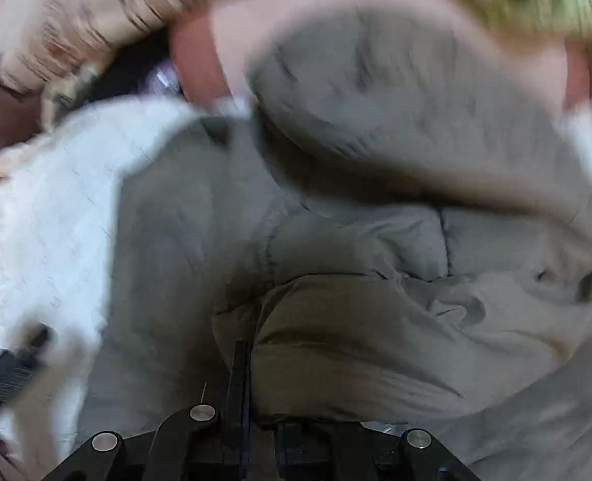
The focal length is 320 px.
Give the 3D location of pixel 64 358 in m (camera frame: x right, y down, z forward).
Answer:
(-0.246, 0.123, 0.252)

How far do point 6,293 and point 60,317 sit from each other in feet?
0.559

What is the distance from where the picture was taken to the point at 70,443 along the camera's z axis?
0.647ft

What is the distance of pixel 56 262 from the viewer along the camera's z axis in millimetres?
332

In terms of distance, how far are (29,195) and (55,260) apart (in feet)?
0.772

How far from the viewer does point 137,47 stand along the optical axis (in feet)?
1.595

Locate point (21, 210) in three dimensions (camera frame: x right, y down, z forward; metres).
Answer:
(-0.508, -0.072, 0.424)

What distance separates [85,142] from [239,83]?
11.78 inches

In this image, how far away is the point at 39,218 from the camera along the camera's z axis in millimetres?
398

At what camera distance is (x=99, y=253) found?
0.327 meters

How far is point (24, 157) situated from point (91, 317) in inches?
18.87

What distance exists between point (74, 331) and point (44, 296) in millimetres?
92

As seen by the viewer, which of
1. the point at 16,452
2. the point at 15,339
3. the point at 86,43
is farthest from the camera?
the point at 86,43

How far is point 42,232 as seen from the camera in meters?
0.376

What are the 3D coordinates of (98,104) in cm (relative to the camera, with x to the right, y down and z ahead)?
(-38.1, -28.5, 49.8)

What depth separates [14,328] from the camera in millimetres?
277

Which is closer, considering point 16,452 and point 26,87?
point 16,452

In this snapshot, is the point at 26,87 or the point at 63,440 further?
the point at 26,87

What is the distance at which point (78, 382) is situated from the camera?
23.6 cm

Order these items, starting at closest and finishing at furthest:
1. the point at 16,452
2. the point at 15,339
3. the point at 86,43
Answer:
1. the point at 16,452
2. the point at 15,339
3. the point at 86,43

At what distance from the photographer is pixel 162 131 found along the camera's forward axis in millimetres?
449

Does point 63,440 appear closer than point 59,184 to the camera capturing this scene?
Yes

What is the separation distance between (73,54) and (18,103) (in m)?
0.156
